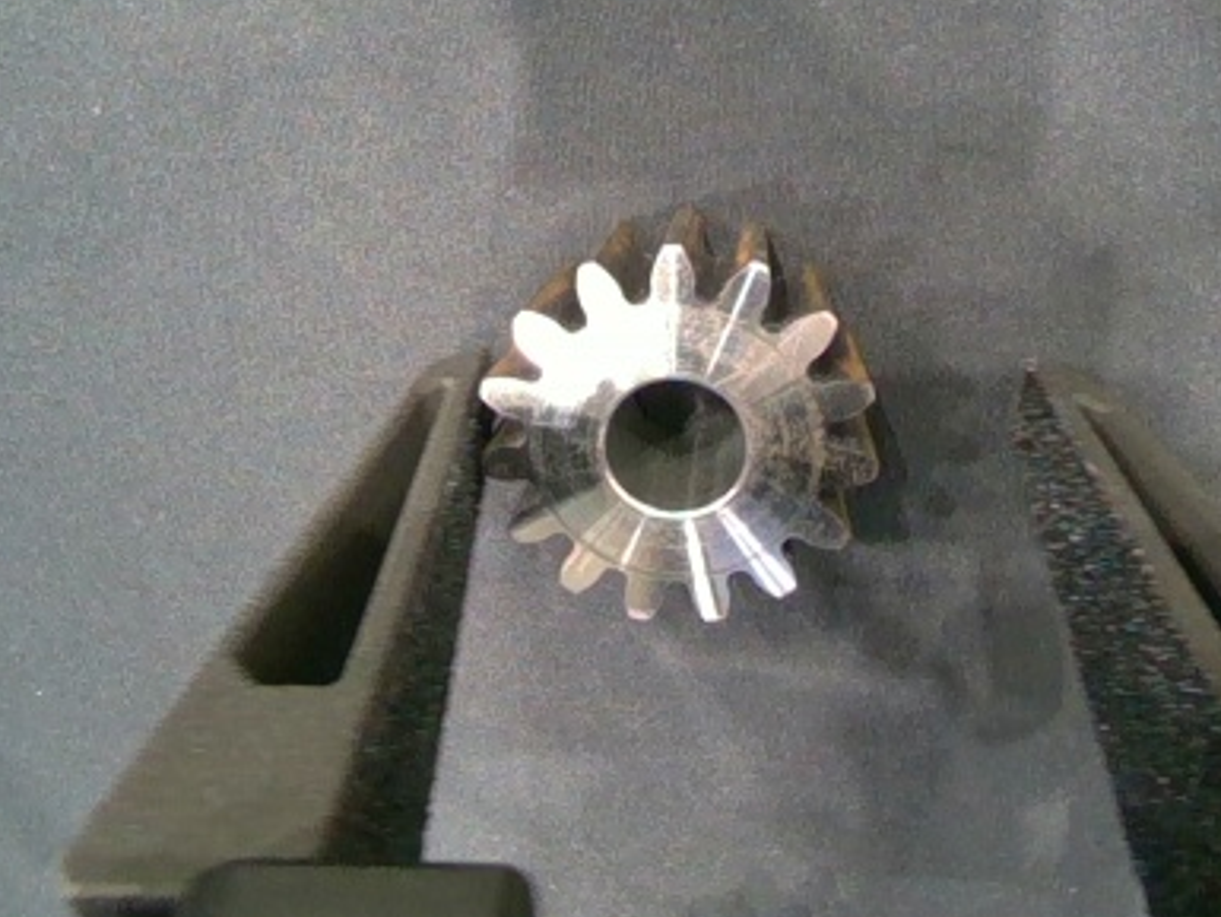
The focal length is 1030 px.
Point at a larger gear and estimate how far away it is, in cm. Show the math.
Pixel: (680, 433)
Edges: (567, 534), (824, 293)
Apparent size = √((824 - 567)² + (534 - 293)²) = 352 px
Real size ≈ 3.9 cm
Distance = focal length × real size / apparent size = 1030 × 3.9 / 352 = 11.4 cm
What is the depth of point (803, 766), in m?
0.150
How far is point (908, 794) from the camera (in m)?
0.150
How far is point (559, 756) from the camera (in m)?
0.152
